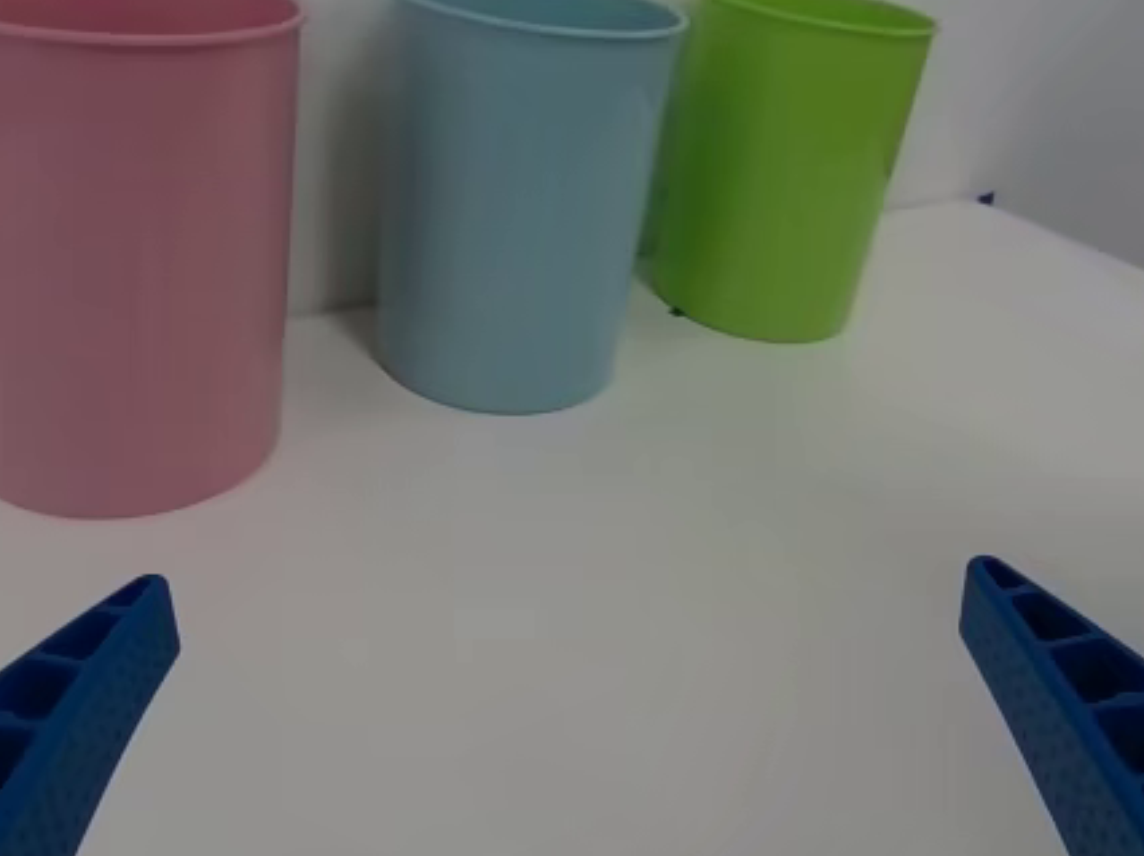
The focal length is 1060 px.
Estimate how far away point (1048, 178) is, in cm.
118.2
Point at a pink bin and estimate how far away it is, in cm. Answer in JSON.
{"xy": [103, 226], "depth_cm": 42.2}
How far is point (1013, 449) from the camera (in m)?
0.65
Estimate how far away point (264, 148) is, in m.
0.46
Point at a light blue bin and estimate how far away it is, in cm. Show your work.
Pixel: (511, 183)
Endpoints: (381, 167), (642, 219)
Span in the image = √((642 - 381)² + (219 - 167)²) = 266 px
True span ≈ 15.0 cm
Distance from the camera = focal length · true span / span in the image = 1060 · 15.0 / 266 = 59.8 cm
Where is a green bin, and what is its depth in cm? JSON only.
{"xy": [782, 156], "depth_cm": 68.7}
